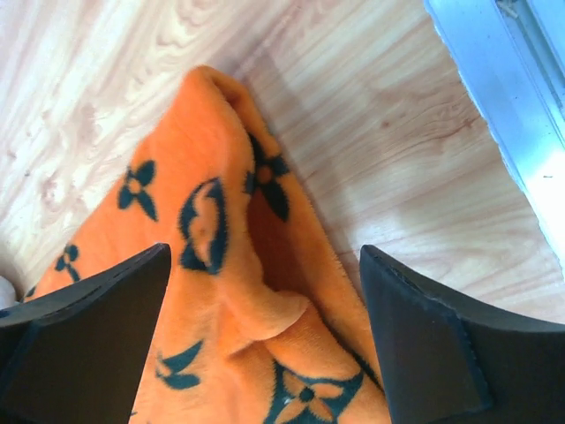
- the metal frame rail at 521,106 camera depth (cm): 14
- the surface at 448,82 depth (from camera) (cm): 14
- spatial distance the metal frame rail at 521,106 to the surface at 354,388 (cm): 15
- estimated depth of the surface at 354,388 (cm): 18
- lens-to-surface at 414,73 distance (cm): 14
- the surface at 147,244 camera distance (cm): 23
- more distant: the surface at 350,124 or the surface at 139,366: surface at 350,124
